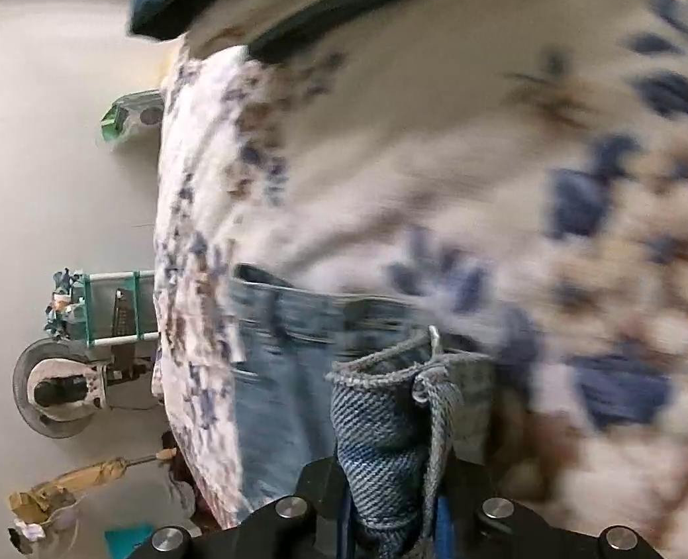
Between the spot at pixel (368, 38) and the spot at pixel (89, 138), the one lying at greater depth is the spot at pixel (89, 138).
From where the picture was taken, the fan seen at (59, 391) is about 53.8 inches away.
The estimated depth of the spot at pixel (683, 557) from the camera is 3.5 inches.
